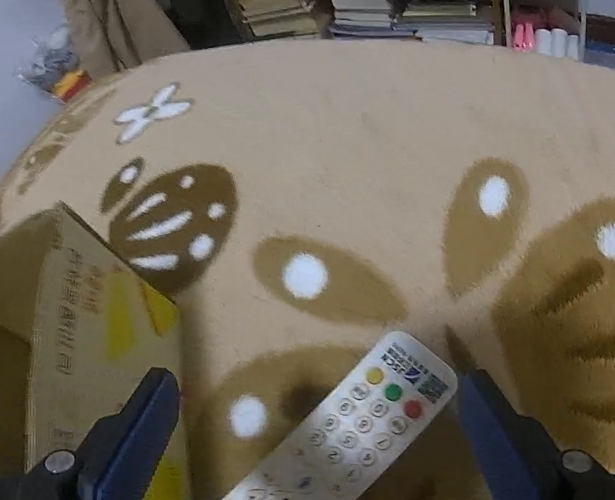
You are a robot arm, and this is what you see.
### How far does the point at [228, 54] lie from the point of view of this shot (millimeters)? Roughly is fine.
443

### How far does the point at [441, 223] lie from the point of view of this shot (millimeters)? Roughly is fine.
231

### How far does the point at [472, 233] lie from the point of view of this shot (millimeters)? Roughly is fine.
221

### How far does the point at [268, 423] lie from the point of view of this shot (millimeters)? Roughly is fine.
198

